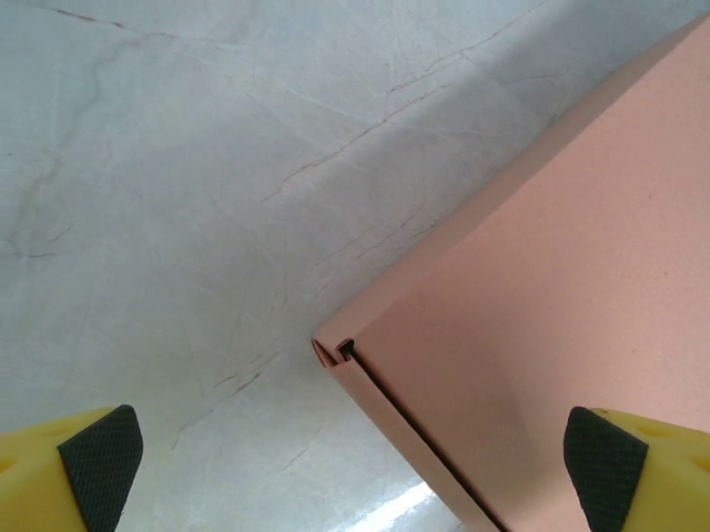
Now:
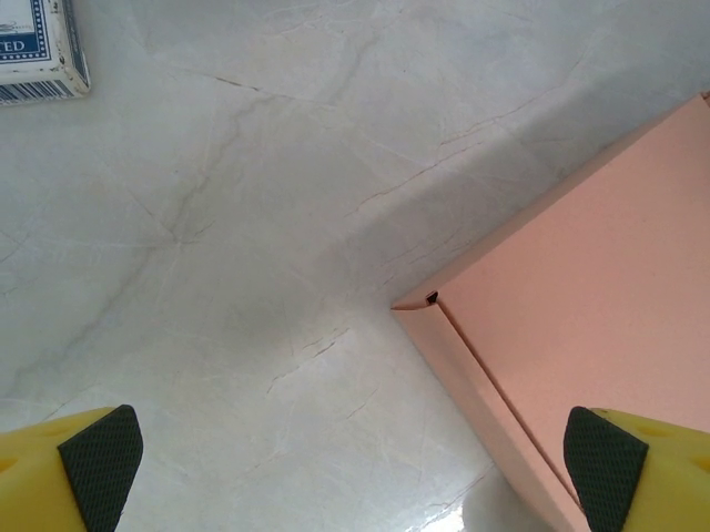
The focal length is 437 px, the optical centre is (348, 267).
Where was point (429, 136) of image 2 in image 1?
[375, 81]
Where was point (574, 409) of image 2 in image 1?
on the gripper
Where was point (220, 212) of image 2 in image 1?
[81, 208]
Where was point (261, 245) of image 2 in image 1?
[146, 250]
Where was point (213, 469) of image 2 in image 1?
out of view
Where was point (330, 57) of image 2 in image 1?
out of view
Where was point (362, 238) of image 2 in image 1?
[288, 230]
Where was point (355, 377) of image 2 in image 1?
[291, 415]
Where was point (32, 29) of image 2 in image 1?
out of view
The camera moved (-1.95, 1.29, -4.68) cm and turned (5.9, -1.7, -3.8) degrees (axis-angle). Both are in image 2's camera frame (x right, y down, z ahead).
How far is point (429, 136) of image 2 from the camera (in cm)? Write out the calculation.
In image 1: (375, 81)
Lens distortion: small
Corrected for the turn = (375, 81) rotated by (-5.9, 1.7, 3.8) degrees = (397, 134)
Parallax in x = 397 - 429 = -32 px
Pixels from centre = 397 - 348 = 49 px
Depth = (focal length * move right - pixels from centre * move ahead) / parallax = (437 * (-1.95) - 49 * (-4.68)) / (-32) = (-852.15 - (-229.32)) / (-32) = -622.83 / (-32) = 19.5 cm
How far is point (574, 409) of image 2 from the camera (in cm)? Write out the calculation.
In image 1: it moves with the camera, so can't triangulate
Estimated depth ≈ 9.1 cm
